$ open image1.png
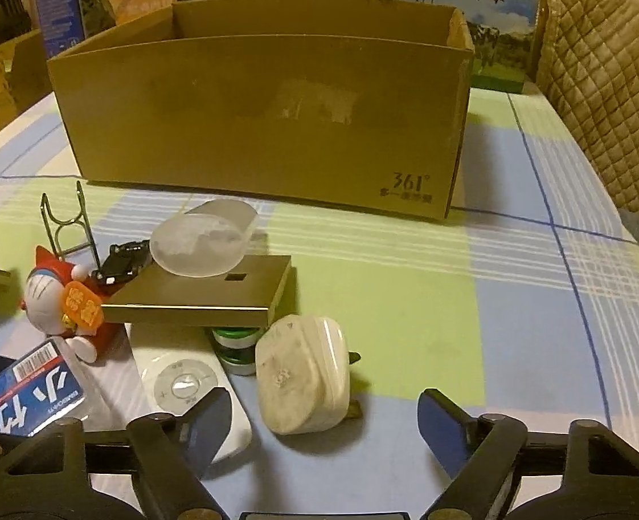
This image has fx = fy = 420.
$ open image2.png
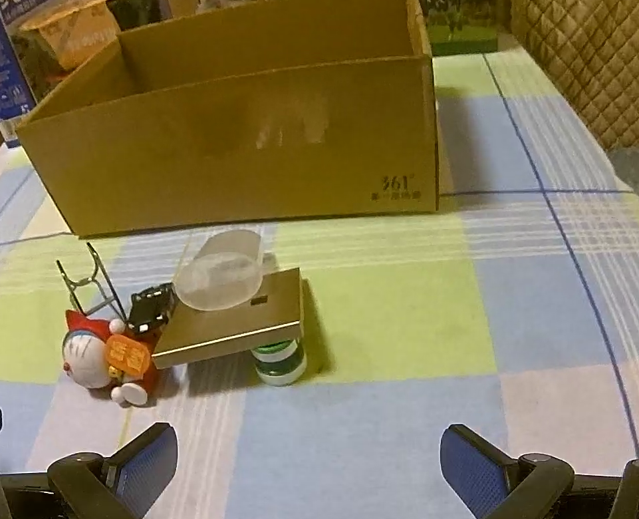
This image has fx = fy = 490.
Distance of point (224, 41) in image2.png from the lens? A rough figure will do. 50 centimeters
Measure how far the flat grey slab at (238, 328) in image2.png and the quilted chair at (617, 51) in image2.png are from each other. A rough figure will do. 72 centimeters
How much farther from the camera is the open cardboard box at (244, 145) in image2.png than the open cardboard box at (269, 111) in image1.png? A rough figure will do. 8 centimeters
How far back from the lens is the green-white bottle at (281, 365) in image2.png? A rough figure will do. 28 centimeters
